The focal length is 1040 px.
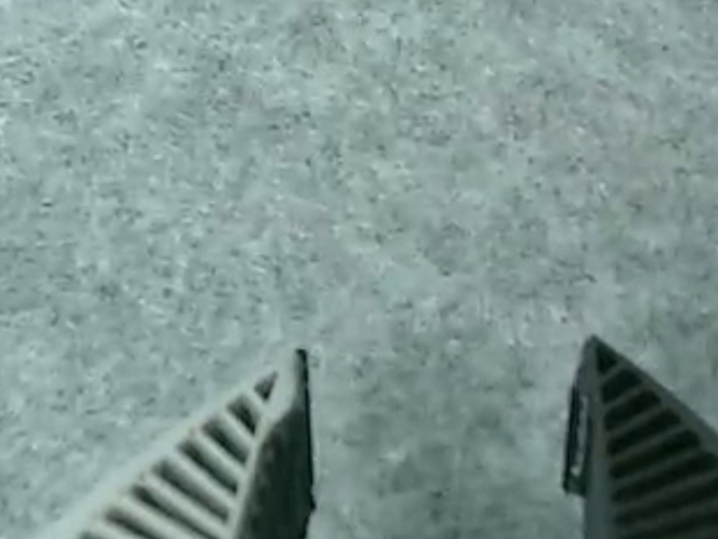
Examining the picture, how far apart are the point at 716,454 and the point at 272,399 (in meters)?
0.049

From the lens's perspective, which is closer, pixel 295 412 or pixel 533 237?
pixel 295 412

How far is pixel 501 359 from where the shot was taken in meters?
0.185

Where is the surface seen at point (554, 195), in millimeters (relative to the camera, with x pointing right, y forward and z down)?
(37, 195, -14)

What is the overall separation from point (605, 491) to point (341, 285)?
0.085 metres

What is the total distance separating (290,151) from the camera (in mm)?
196

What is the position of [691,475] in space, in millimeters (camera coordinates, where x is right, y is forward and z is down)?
(35, 110, 22)

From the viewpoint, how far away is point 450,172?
19.6cm

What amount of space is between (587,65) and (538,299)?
0.164ft

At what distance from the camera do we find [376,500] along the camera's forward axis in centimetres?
17.7

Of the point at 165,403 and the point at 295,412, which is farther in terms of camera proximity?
the point at 165,403

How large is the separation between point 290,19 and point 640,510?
0.130m

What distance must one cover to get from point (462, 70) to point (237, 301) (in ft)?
0.207

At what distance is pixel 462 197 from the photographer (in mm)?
194

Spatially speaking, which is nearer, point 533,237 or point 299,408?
point 299,408

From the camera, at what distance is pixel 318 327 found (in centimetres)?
18.6

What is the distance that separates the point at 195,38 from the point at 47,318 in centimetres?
6.0

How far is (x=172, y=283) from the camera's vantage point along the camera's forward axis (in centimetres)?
18.7

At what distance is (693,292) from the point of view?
0.191 metres

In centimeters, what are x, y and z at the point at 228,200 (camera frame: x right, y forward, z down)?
(-2.4, 19.2, -1.3)

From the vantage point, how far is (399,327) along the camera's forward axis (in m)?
0.186
